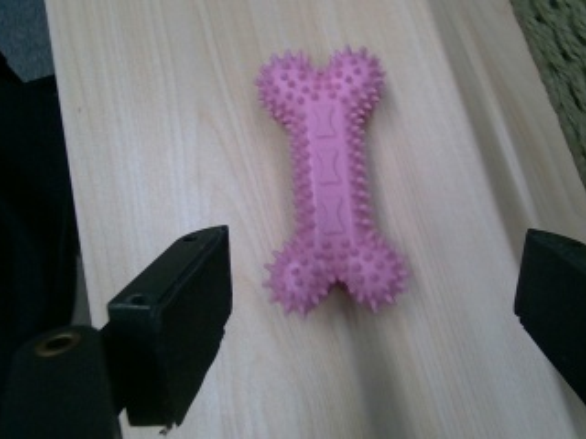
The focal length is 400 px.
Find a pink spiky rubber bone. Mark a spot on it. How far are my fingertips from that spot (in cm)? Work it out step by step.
Where the fingertips would meet: at (365, 242), depth ≈ 11.2 cm
Pink spiky rubber bone: at (319, 101), depth ≈ 17.0 cm
Forward = object depth − fingertip depth = 17.0 − 11.2 = 5.8 cm
Right of the fingertips ≈ -1.5 cm
Down from the fingertips ≈ -5.7 cm
Distance = √(forward² + right² + down²) = √(5.8² + (-1.5)² + (-5.7)²) = 8.3 cm
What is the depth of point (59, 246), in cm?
24.2
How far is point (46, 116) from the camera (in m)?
0.279
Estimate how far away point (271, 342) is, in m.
0.176
